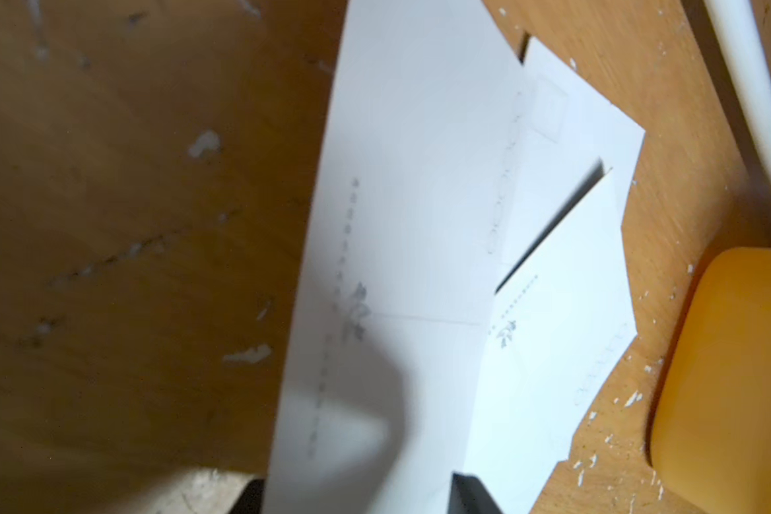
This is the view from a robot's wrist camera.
Operator: Sideways distance, fingertips to the white rod at pixel (746, 61) in metres?
Robot: Right 0.17 m.
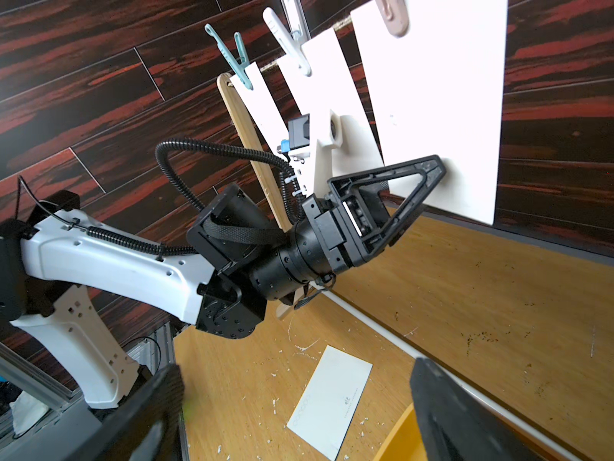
Operator: Sideways distance, fingertips to the teal clothespin at pixel (238, 66) in metres?
Robot: Left 0.08 m.
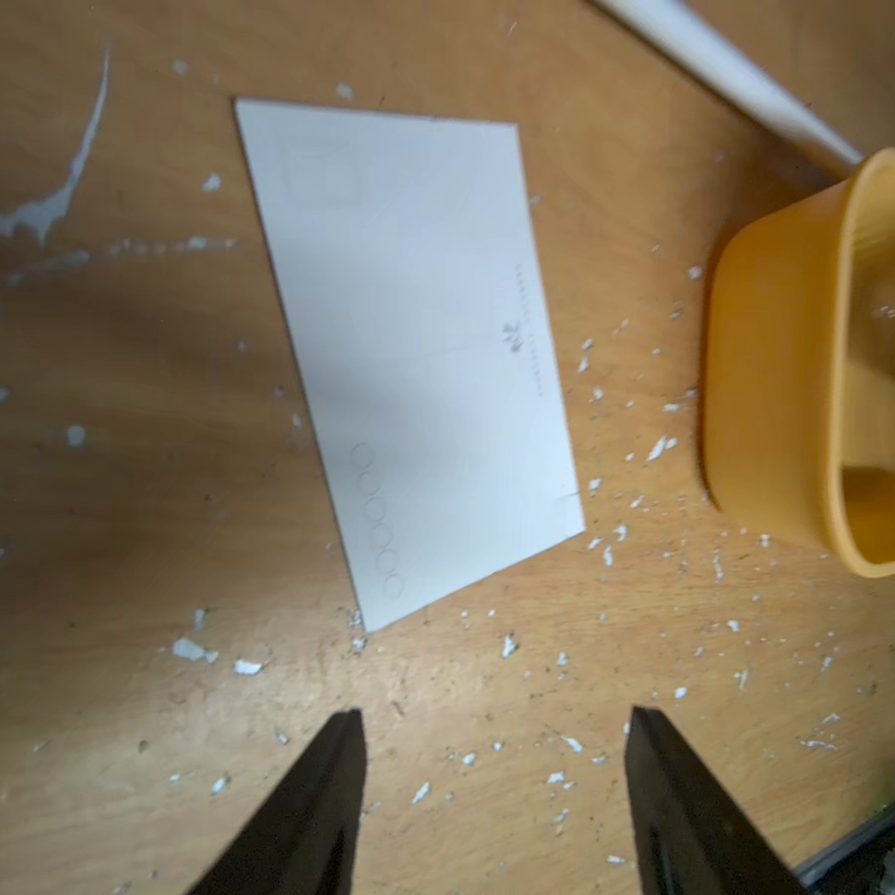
Operator: Sideways distance, fingertips to the white rod at pixel (805, 128) in metres?
Robot: Right 0.15 m.
